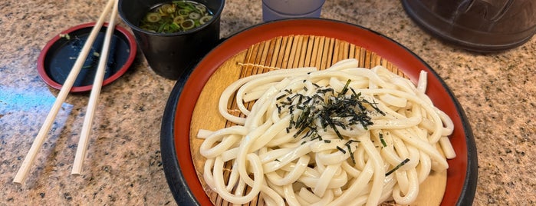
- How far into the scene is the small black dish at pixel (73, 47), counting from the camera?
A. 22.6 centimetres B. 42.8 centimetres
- B
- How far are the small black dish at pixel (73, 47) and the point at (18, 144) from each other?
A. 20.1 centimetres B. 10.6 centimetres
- B
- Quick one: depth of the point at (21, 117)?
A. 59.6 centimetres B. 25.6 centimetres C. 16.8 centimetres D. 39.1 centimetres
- D
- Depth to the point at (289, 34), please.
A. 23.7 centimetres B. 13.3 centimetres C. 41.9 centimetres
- C
